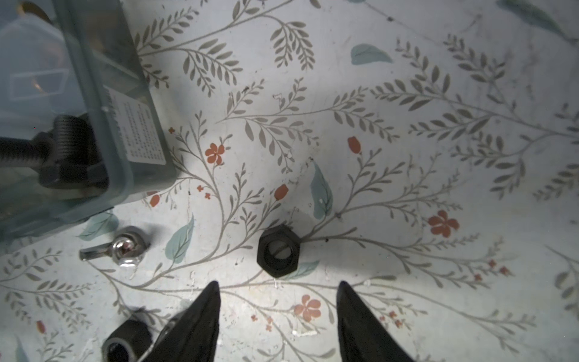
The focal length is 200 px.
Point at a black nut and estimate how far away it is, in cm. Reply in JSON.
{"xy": [280, 235], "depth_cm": 11.2}
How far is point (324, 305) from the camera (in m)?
0.12
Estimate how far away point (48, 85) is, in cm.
10.2
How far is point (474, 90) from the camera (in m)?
0.11
